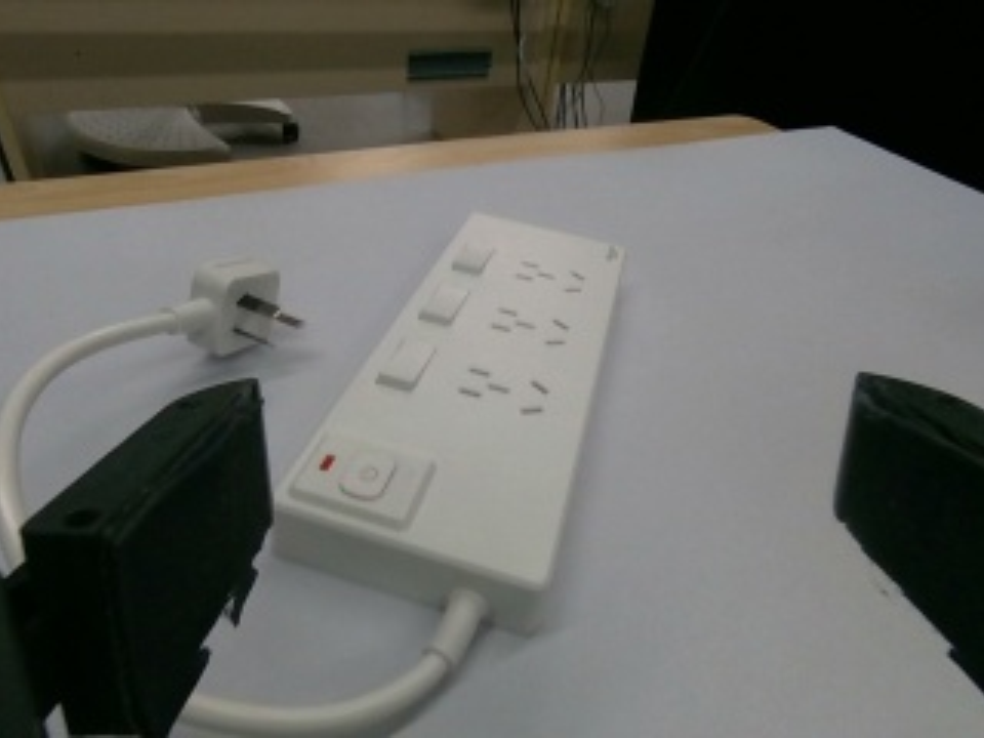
Measure the plug seen at 238,284 to the power strip seen at 422,499, straight line. (in m) -> 0.120 meters
Could you tell me the width of the power strip seen at 422,499? (in m) -> 0.085 meters
Guess how far the plug seen at 238,284 is from the lens. (in m) -> 0.260 meters
From this vantage point, how far off is the power strip seen at 422,499? (in m) -> 0.205 meters
